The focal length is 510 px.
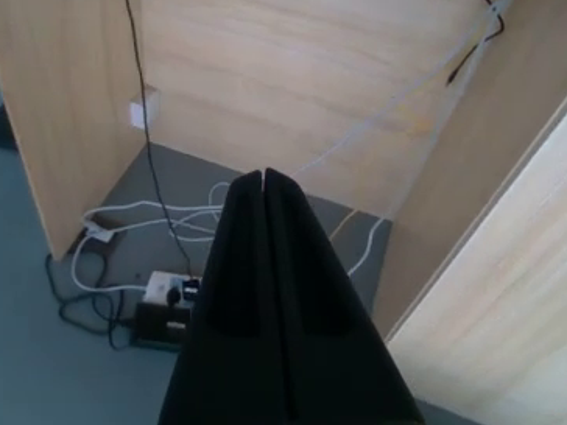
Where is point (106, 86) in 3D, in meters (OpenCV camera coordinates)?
(-0.381, -0.274, 1.095)

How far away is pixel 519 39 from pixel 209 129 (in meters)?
0.768

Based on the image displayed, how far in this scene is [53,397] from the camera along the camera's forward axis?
0.999 meters

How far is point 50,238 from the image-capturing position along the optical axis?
3.574ft

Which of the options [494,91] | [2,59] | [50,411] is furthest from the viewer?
[50,411]

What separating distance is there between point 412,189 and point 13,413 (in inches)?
38.87

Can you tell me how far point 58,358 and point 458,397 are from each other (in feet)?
2.701

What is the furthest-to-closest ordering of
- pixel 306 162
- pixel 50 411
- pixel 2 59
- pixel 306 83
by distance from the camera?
pixel 306 162, pixel 306 83, pixel 50 411, pixel 2 59

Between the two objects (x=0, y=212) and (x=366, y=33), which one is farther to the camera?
(x=0, y=212)

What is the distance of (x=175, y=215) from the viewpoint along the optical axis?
4.268 ft

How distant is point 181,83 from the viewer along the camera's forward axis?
49.56 inches

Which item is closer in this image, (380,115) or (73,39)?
(73,39)

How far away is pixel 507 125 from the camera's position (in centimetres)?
74.1

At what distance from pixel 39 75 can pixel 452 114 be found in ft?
2.662

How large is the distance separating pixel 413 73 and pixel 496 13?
0.198 metres

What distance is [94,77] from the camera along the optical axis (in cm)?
103.0

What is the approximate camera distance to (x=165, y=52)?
1.202m

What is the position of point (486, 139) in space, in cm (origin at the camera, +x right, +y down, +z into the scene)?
(30.3, -10.9, 80.8)

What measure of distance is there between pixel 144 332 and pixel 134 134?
0.526 meters

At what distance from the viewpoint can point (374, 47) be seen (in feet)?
3.517

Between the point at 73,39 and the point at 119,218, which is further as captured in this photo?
the point at 119,218

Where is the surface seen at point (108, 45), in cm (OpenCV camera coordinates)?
(-36.1, -34.6, 104.5)

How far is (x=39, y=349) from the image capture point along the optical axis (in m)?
1.049
